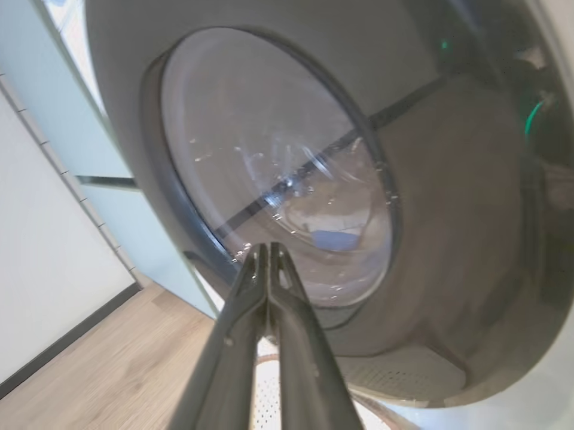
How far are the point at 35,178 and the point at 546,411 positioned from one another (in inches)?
46.57

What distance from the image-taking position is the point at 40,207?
86.4 centimetres

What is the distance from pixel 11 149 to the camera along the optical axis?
0.78 m

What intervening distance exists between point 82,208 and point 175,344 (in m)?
0.57

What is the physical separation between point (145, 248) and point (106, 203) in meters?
0.17

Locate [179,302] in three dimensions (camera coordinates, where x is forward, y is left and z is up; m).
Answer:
(0.932, 0.352, -0.286)

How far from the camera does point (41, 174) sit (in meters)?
0.85

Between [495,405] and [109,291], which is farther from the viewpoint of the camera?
[109,291]

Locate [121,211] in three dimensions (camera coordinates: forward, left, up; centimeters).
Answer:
(70.4, 41.4, 0.8)

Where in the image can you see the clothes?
(335, 239)

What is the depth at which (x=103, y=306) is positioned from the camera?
1022 millimetres

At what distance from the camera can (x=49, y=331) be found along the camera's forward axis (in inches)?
37.64

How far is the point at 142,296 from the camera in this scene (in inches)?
39.89

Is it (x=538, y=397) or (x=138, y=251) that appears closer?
(x=538, y=397)

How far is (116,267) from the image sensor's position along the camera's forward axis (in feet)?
3.53

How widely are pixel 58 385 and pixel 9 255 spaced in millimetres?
423

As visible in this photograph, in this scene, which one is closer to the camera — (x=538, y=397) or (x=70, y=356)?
(x=538, y=397)

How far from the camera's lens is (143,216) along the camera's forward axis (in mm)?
620
